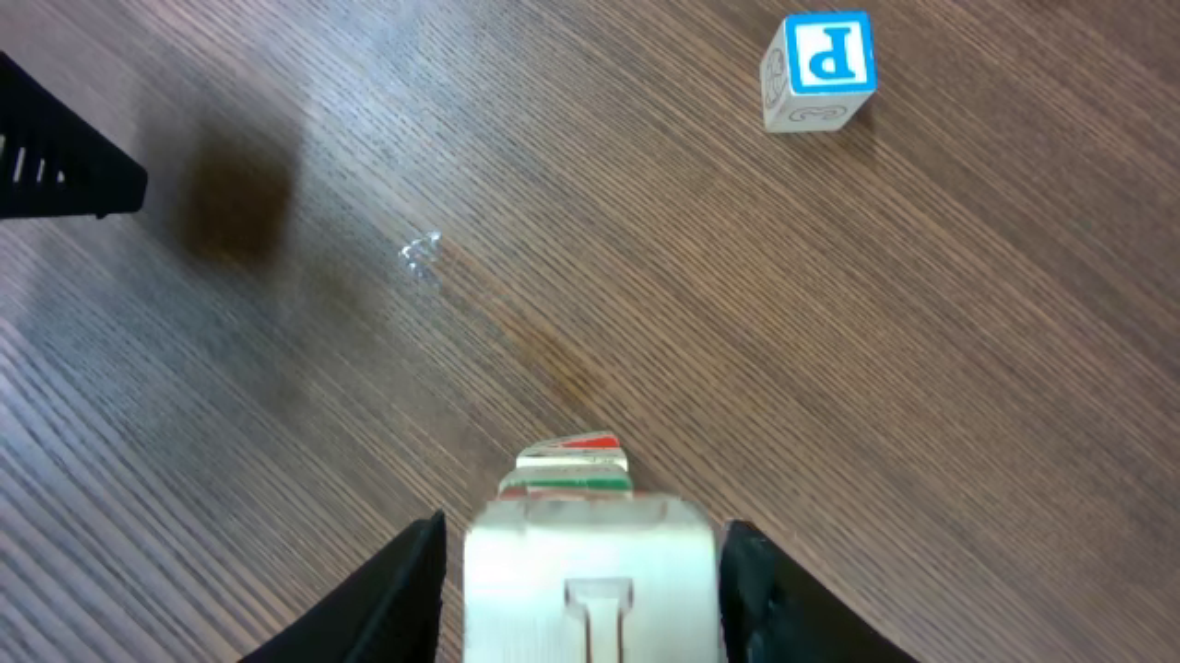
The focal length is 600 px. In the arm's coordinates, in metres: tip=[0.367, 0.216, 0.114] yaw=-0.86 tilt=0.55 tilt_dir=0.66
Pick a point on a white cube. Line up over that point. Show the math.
White cube: at (817, 61)
Spot straight below the gripper: (582, 549)
Error right in the image ≈ 0.082 m
Error up in the image ≈ 0.140 m
Image right, in the arm's axes = (cos(yaw), sin(yaw)) = (cos(-0.86), sin(-0.86)) = (0.652, -0.758)
Image up, in the arm's axes = (-sin(yaw), cos(yaw)) = (0.758, 0.652)
Move = error right · image right + error up · image up = 0.082 · (0.652, -0.758) + 0.140 · (0.758, 0.652) = (0.160, 0.029) m
Target = tip + move = (0.367, 0.216) + (0.160, 0.029) = (0.527, 0.245) m
Distance to move = √(0.160² + 0.029²) = 0.163 m
Lined up to begin with (within 0.02 m)? 0.163 ≥ 0.02, so no
